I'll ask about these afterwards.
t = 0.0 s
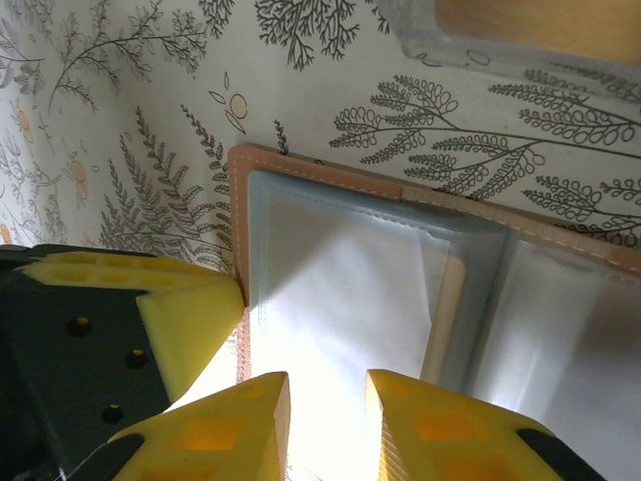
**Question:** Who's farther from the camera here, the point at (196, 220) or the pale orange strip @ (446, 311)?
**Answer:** The point at (196, 220)

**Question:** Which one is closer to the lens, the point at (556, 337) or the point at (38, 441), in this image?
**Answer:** The point at (556, 337)

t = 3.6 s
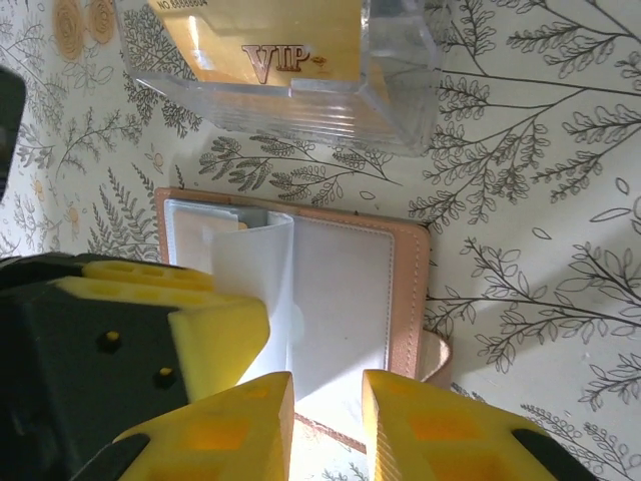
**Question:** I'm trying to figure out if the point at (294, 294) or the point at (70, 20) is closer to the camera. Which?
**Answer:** The point at (294, 294)

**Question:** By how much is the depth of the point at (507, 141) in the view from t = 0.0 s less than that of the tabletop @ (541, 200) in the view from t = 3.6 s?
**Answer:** 0.039 metres

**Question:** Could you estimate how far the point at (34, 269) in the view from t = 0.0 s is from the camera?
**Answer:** 0.112 metres

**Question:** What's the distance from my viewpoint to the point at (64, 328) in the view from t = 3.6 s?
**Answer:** 0.095 metres

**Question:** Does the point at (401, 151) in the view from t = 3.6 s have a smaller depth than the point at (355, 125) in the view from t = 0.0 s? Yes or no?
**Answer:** No

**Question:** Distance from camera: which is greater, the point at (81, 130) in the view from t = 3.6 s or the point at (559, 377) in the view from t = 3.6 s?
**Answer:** The point at (81, 130) in the view from t = 3.6 s

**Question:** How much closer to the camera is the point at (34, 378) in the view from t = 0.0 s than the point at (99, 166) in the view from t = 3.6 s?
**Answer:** 0.160 metres

